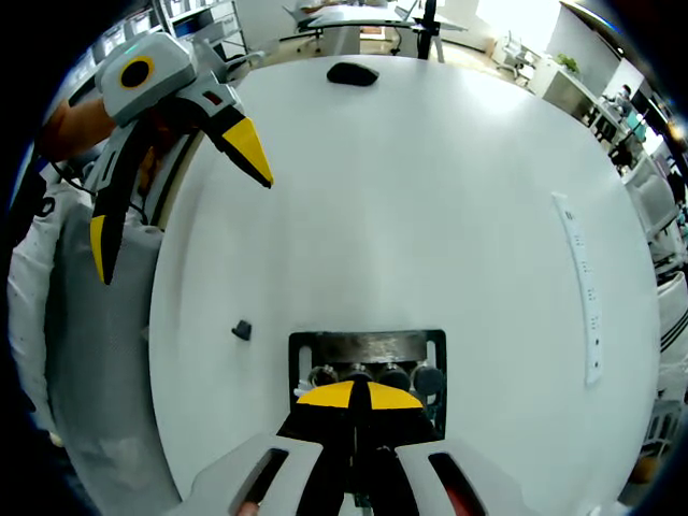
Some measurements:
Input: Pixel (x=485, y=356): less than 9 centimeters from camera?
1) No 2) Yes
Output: 1
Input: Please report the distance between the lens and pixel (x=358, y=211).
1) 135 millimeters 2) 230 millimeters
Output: 2
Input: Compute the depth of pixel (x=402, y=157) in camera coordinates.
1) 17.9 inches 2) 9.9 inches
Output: 2
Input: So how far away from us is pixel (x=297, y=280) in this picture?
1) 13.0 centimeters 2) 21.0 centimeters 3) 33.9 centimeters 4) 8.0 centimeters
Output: 2
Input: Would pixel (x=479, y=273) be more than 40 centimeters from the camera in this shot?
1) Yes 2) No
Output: 2
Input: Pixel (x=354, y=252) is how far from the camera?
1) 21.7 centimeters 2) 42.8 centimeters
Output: 1
